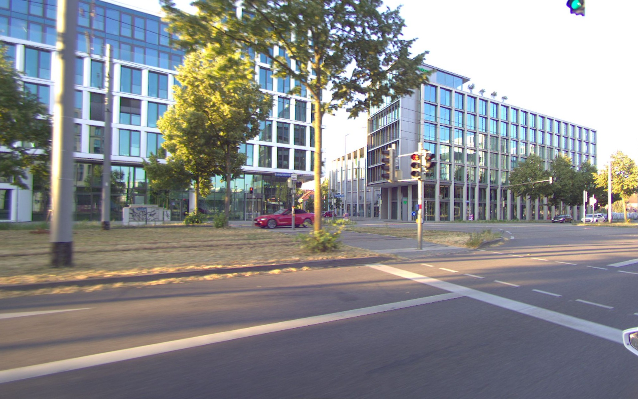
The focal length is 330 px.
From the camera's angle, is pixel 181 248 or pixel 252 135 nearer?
pixel 181 248

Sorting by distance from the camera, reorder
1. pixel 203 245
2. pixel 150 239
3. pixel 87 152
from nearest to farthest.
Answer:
pixel 203 245 → pixel 150 239 → pixel 87 152

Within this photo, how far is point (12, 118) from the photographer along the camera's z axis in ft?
48.6

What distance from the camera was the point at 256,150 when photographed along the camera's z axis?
43858 mm

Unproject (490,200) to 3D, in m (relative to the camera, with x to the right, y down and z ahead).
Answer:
(37.74, -0.28, 72.83)

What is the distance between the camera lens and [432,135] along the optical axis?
6182 centimetres

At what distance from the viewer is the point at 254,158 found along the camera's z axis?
43.7 metres

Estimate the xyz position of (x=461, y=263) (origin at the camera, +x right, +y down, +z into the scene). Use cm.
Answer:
(355, 150, 830)

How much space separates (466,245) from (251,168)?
35613 mm

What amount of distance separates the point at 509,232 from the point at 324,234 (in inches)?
505

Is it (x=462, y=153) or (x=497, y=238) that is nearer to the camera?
(x=497, y=238)

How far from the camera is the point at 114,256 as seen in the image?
746 cm

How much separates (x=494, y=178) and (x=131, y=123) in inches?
2696

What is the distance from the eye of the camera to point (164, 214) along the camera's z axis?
87.7ft

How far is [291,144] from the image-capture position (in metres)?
46.5

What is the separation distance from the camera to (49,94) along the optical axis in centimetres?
608

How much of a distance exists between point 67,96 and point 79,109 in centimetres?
3523

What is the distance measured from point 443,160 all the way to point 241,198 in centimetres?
3911

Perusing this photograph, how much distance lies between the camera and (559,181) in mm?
59666

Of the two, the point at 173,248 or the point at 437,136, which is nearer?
the point at 173,248

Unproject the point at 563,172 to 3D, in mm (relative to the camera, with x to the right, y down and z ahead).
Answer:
(44446, -5193, 60160)

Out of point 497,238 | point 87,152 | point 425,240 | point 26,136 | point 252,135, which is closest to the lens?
point 425,240

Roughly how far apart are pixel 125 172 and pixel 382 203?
5225 cm
